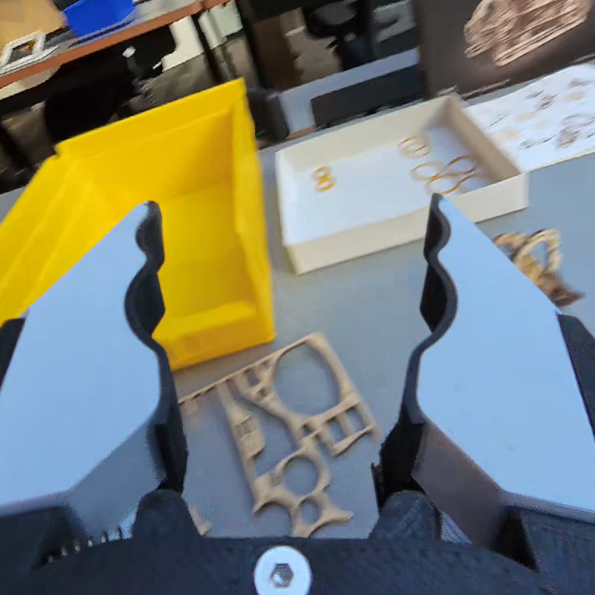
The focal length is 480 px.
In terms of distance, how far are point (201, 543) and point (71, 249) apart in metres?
0.460

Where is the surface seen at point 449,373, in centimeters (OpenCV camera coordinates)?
(2.4, 1.2, 8.0)

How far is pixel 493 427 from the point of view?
0.236 feet

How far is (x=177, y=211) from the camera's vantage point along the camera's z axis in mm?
532

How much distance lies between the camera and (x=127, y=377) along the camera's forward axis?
79 millimetres

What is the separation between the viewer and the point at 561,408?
0.244ft

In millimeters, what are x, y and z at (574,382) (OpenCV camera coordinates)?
(44, 13, 78)

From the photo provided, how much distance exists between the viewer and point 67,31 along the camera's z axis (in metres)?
1.976

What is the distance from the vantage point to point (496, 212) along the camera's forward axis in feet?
1.200

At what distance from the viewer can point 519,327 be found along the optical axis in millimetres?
88

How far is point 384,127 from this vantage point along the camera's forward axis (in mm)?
484

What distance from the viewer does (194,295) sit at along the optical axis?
1.367ft

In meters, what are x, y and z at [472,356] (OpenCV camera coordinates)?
(0.029, 0.009, 0.082)
